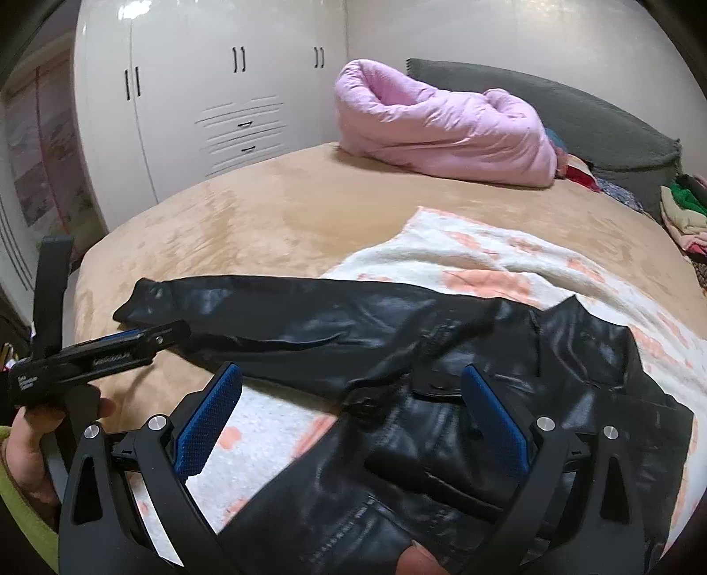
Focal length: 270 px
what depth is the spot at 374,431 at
Approx. 20.2 centimetres
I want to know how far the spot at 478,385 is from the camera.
Approx. 9.4 centimetres
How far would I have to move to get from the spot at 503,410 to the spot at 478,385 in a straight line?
Approx. 2.0 centimetres
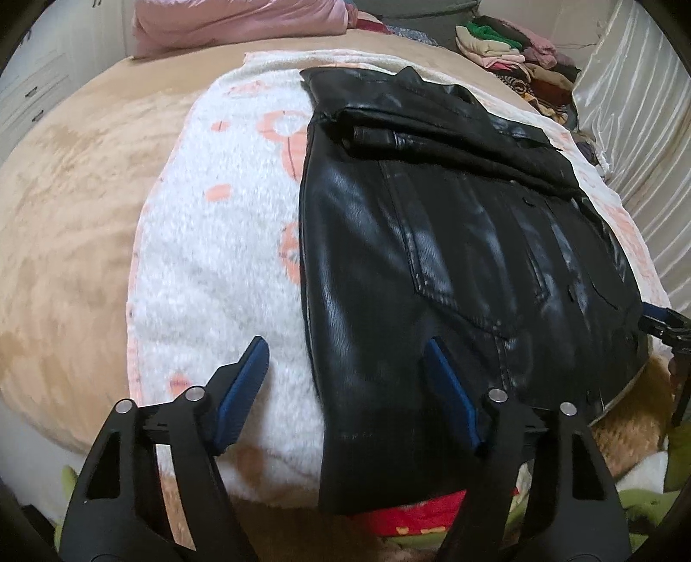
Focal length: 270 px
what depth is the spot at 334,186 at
Approx. 16.9 centimetres
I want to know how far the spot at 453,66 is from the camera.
Approx. 77.2 centimetres
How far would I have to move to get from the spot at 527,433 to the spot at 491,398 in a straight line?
Approx. 1.9 centimetres
